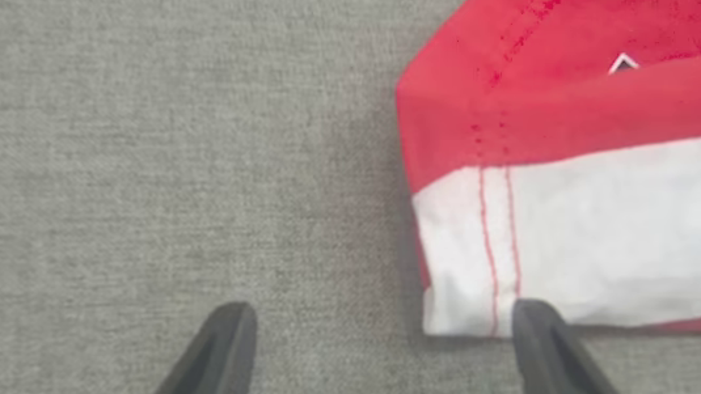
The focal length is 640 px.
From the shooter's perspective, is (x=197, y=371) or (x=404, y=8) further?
(x=404, y=8)

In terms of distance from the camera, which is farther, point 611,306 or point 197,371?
point 611,306

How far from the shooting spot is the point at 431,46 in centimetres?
14.8

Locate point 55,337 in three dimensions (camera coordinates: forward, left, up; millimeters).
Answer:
(116, 53, -25)

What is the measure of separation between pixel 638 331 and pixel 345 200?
0.075 metres

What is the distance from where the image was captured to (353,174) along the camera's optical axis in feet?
0.473

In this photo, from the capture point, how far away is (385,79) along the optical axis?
159 millimetres

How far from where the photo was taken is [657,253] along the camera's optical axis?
117 millimetres

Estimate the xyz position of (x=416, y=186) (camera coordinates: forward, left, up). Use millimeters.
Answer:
(117, -12, 2)

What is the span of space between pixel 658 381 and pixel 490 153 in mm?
71

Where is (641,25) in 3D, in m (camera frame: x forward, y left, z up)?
(0.167, -0.076, 0.045)

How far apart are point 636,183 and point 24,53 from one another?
127mm

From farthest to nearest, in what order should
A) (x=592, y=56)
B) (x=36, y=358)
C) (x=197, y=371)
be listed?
(x=592, y=56) > (x=36, y=358) > (x=197, y=371)

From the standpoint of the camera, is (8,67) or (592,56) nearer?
(8,67)

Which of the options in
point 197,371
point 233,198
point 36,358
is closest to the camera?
point 197,371

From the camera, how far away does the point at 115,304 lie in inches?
4.76

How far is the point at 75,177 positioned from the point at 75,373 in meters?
0.039

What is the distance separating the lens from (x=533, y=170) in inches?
4.66

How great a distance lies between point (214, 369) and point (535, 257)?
2.37 inches

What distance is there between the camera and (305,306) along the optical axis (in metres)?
0.129

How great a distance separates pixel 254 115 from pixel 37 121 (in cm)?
4.3

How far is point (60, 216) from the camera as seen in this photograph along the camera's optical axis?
126 millimetres

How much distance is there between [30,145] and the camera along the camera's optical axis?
132 millimetres
